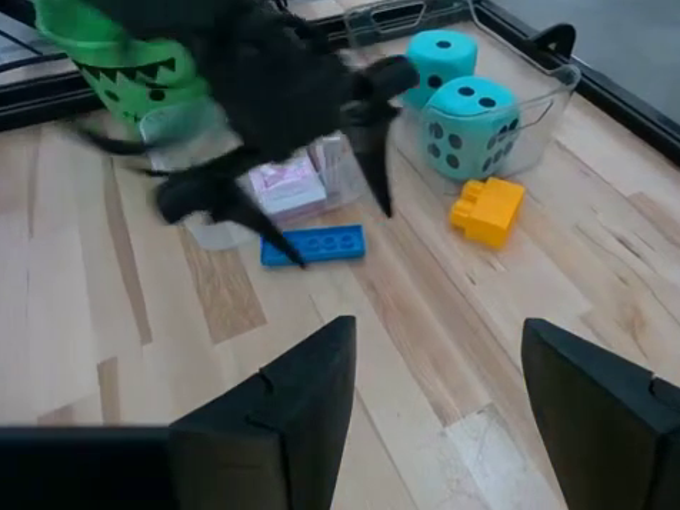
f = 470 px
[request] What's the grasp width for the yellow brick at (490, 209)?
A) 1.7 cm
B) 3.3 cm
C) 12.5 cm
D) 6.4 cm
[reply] D
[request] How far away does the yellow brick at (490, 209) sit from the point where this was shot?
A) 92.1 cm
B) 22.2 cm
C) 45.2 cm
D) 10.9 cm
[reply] C
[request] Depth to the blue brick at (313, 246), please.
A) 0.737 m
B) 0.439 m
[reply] B
